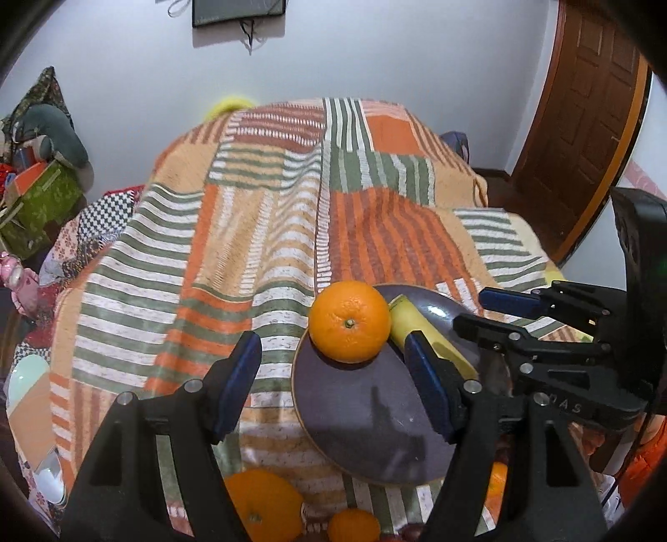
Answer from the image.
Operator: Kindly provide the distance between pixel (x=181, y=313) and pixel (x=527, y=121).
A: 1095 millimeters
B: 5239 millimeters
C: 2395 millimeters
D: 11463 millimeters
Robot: C: 2395 millimeters
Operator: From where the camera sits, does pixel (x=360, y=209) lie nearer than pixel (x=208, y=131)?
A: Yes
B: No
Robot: A: Yes
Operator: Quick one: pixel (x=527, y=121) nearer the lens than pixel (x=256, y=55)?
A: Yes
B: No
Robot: B: No
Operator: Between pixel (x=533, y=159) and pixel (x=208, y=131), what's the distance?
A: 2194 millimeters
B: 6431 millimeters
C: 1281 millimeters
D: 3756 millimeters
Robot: A: 2194 millimeters
